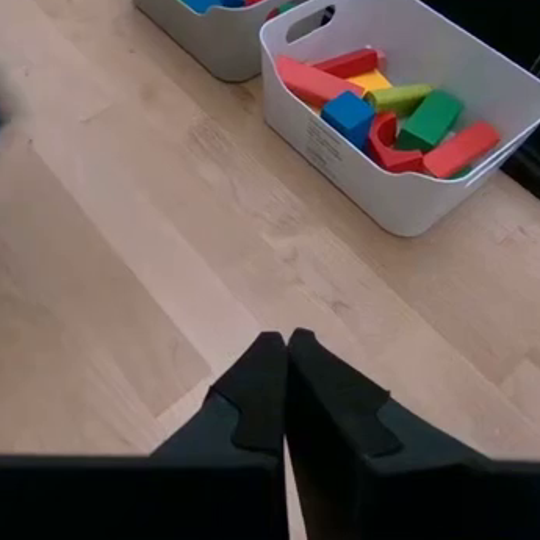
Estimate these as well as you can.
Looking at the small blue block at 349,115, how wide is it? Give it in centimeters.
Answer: 3.5cm
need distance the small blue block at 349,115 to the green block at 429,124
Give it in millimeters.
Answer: 83mm
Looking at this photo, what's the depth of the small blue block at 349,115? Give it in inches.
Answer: 14.6in
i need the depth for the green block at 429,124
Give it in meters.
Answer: 0.410m
